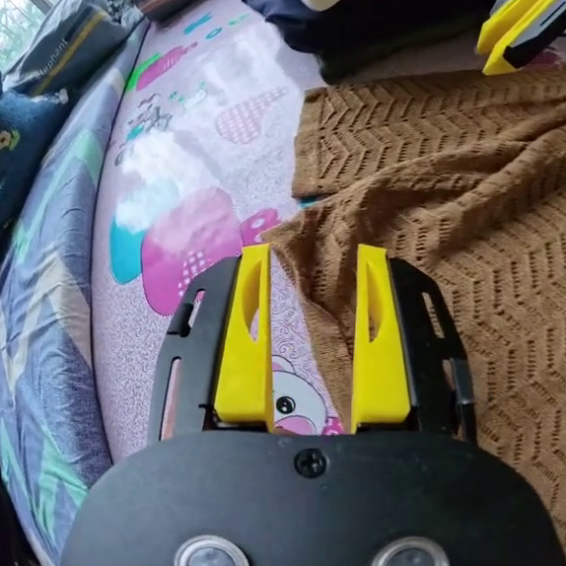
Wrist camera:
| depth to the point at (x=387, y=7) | 17.8cm |
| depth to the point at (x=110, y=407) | 30.4cm |
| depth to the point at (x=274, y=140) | 28.6cm |
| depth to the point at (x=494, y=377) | 15.5cm |
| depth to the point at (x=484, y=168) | 17.3cm |
